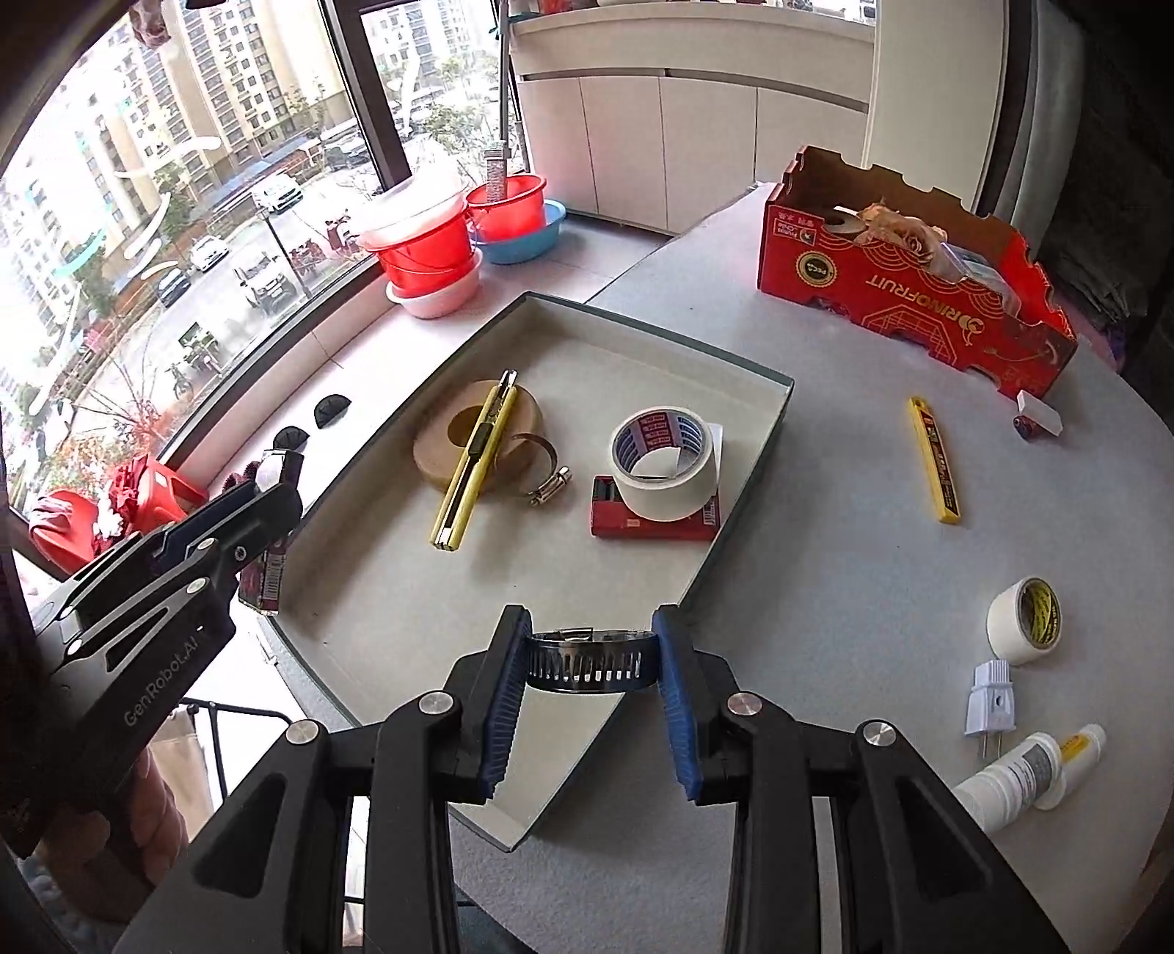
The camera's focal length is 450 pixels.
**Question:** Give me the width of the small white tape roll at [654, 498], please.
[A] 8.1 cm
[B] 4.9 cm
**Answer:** [B] 4.9 cm

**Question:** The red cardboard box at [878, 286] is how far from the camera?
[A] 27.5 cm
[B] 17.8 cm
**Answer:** [A] 27.5 cm

